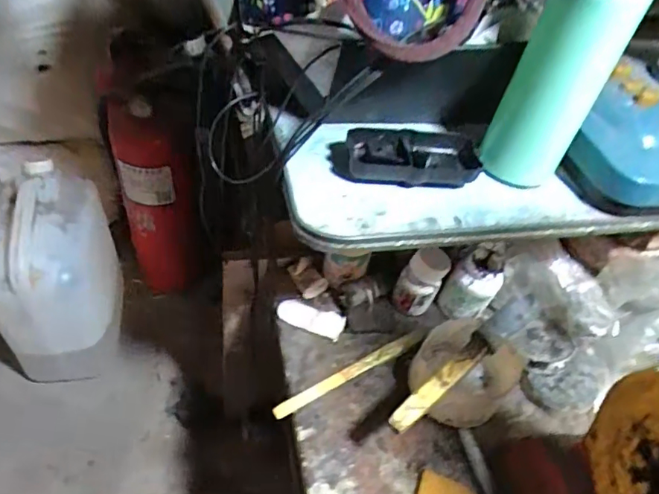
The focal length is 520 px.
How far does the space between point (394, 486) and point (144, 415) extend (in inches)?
21.46

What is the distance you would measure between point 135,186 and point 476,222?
0.595 m

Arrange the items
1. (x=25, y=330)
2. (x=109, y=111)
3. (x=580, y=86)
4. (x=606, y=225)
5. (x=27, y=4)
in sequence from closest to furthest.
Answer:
(x=580, y=86) < (x=606, y=225) < (x=25, y=330) < (x=109, y=111) < (x=27, y=4)

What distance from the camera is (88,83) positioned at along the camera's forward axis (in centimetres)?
86.6

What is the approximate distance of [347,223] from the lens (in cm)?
41.2

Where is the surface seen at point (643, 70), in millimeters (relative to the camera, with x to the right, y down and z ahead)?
(290, -164, 499)

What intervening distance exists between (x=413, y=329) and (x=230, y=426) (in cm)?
41.8

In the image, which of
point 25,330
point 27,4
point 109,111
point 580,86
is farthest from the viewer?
point 27,4

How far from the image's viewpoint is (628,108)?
0.469 m

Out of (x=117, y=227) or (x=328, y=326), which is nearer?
(x=328, y=326)

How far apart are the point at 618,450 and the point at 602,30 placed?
29.1 cm

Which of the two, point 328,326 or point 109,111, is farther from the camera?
point 109,111

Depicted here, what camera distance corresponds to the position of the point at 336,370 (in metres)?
0.528

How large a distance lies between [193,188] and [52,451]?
471 millimetres

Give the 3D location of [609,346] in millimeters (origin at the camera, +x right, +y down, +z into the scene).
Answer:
(294, 105, 565)

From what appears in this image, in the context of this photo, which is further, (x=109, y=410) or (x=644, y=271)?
(x=109, y=410)

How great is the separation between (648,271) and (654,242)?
35mm

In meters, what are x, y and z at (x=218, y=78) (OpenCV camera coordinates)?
(-0.107, -0.162, 0.494)

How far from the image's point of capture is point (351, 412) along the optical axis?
508 millimetres

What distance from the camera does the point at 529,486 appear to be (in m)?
0.444

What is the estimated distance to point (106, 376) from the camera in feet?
2.946

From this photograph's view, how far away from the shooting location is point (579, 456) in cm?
40.4

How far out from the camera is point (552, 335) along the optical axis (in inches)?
22.46
